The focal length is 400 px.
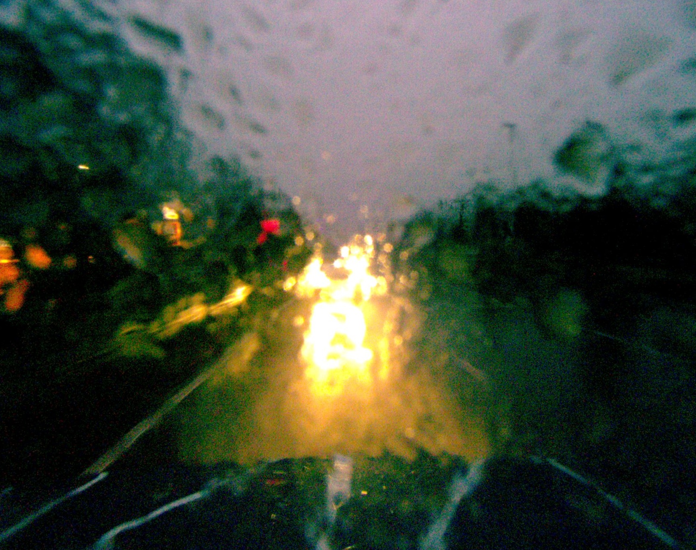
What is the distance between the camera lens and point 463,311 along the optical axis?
10555 millimetres

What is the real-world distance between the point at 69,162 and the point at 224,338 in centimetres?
466

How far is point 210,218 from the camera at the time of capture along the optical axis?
19514 mm

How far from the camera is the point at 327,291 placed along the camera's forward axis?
48.1ft

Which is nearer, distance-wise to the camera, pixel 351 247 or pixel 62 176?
pixel 62 176

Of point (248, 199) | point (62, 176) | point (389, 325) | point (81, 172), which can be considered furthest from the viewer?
point (248, 199)

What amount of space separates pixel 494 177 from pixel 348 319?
23002 millimetres

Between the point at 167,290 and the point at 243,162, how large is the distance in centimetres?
2058

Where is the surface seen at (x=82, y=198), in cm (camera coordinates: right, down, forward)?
(-345, -100, 518)

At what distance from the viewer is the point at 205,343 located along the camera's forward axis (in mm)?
8183

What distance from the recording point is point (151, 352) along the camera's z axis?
5339 millimetres

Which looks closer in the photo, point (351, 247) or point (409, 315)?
point (409, 315)

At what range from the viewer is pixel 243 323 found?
1034 centimetres

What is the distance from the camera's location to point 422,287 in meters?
17.2

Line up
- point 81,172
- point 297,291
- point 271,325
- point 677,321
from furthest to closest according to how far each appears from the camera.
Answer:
point 297,291, point 677,321, point 271,325, point 81,172

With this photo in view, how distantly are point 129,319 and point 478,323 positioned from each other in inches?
779

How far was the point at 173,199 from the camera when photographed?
905 centimetres

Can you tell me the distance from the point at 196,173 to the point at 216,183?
11835 millimetres

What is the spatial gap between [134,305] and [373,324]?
22.7 m

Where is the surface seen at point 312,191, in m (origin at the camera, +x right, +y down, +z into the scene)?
(-1.53, -3.63, 17.32)

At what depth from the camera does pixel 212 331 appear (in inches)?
369

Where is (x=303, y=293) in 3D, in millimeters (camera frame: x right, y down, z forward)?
(-1863, 764, 16967)

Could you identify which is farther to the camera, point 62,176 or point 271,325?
point 271,325
